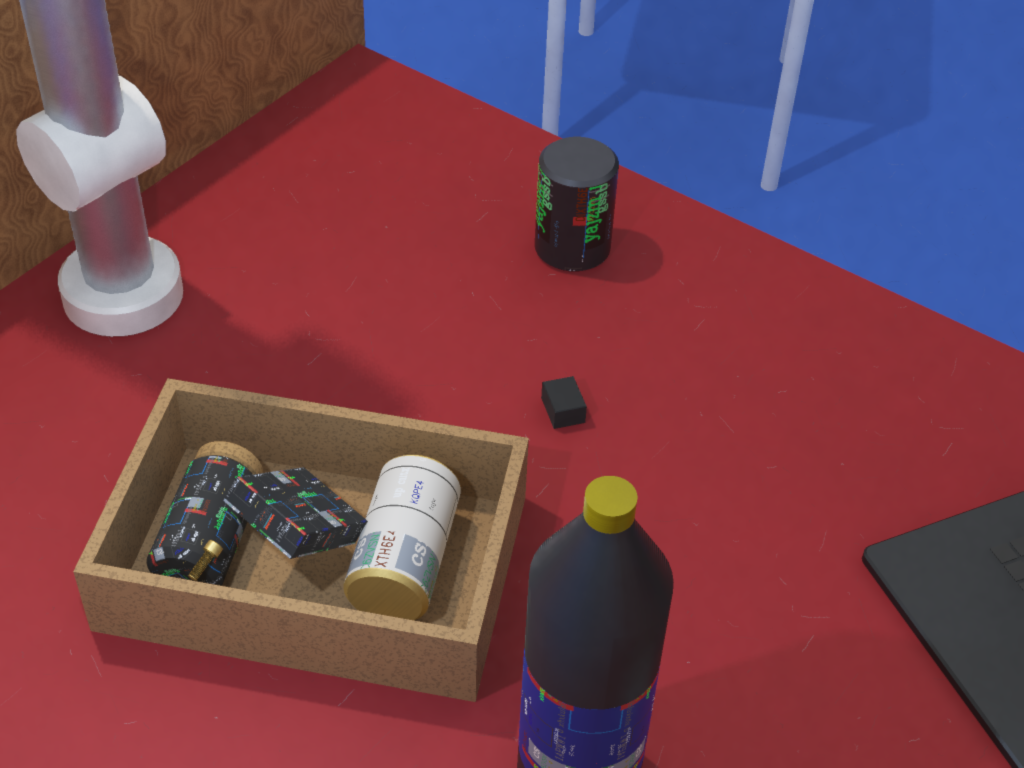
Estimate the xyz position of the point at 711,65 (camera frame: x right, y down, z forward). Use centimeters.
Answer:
(36.9, -58.9, 285.3)

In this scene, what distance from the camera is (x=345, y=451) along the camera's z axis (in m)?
1.265

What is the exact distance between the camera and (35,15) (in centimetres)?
117.9

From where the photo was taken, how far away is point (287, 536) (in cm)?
111.5

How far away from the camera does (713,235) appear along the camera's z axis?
1.518m

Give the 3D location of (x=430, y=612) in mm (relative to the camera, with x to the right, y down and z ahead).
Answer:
(-63, 177, 1194)

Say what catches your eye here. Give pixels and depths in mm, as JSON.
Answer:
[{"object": "box", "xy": [295, 511], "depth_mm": 1133}, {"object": "can", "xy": [575, 203], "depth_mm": 1410}]

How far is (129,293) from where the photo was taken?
1.385 metres

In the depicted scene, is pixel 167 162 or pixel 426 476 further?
pixel 167 162

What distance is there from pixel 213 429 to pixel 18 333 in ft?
0.806

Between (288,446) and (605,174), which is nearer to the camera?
(288,446)

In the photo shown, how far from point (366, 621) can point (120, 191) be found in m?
0.456

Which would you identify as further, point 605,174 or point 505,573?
point 605,174

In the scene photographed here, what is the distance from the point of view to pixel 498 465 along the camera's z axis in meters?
1.240

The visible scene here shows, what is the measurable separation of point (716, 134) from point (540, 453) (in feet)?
4.977

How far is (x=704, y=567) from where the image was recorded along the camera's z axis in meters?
1.236

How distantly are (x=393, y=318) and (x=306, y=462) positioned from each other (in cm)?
19.7

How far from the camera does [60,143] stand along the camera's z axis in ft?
4.086
